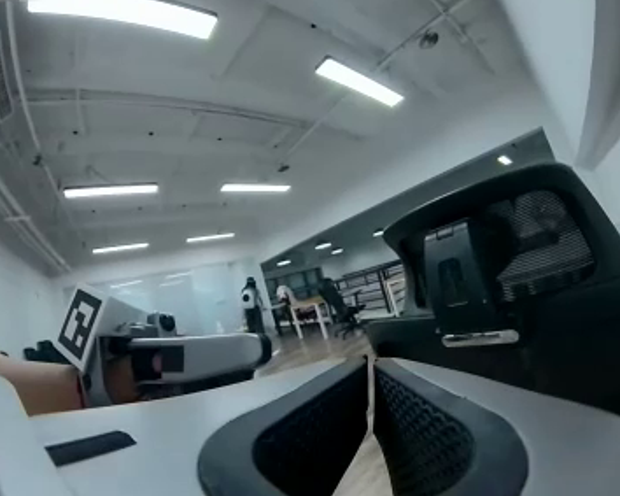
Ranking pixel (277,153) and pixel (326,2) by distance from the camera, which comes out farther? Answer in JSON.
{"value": "pixel (277,153)"}
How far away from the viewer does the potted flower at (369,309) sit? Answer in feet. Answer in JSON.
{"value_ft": null}
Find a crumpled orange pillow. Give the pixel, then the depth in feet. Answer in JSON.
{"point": null, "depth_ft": null}
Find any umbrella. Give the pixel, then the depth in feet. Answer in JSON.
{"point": null, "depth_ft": null}
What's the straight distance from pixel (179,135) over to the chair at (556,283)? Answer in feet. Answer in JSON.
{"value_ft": 15.0}
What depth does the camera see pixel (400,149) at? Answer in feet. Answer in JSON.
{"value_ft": 13.7}
